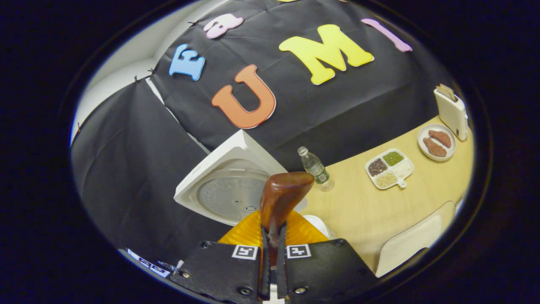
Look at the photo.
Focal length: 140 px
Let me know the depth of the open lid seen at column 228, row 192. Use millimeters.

about 208 mm

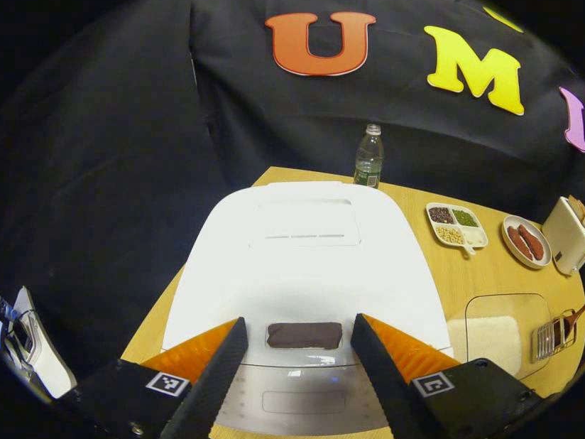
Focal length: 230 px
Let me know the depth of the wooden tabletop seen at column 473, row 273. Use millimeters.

about 325 mm

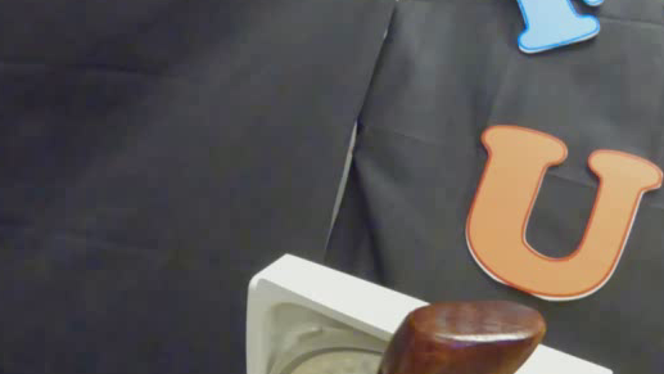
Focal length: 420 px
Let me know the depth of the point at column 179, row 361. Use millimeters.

about 838 mm

